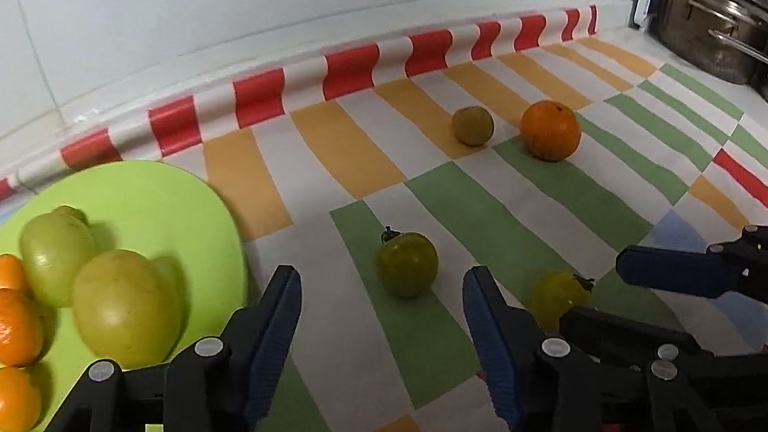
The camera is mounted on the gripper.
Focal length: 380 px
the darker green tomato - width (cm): 2.8
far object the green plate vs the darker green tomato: green plate
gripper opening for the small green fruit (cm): 3.0
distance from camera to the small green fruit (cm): 24.4
